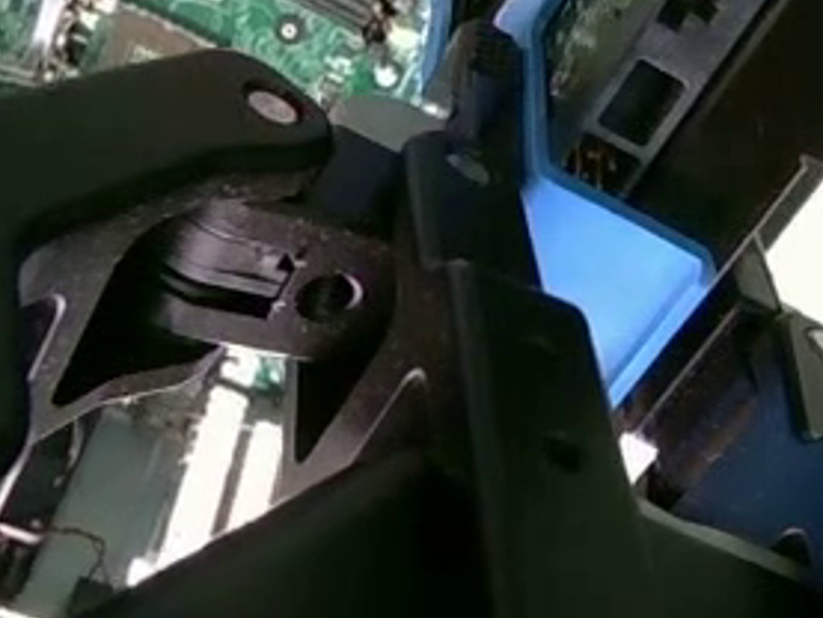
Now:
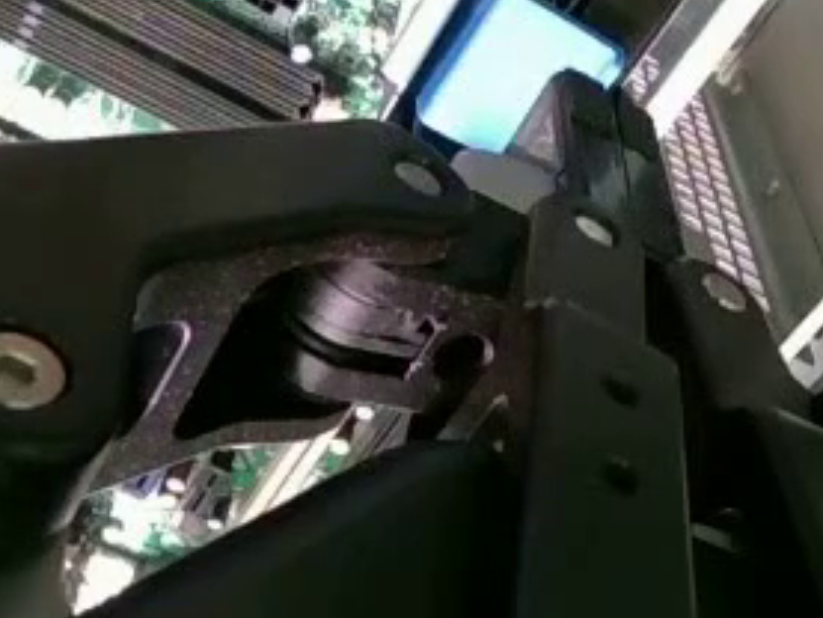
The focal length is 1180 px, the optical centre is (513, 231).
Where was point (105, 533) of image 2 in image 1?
[223, 369]
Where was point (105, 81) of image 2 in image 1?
out of view
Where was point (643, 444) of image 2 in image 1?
on the gripper
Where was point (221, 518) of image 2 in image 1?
hidden
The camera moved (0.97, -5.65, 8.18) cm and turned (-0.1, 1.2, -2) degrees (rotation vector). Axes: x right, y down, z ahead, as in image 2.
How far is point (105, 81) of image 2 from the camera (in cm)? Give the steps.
Same point in image 1: out of view, so can't triangulate
Depth by eye ≈ 32.6 cm
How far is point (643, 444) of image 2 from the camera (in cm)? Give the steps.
Same point in image 1: it moves with the camera, so can't triangulate
Depth by eye ≈ 8.9 cm
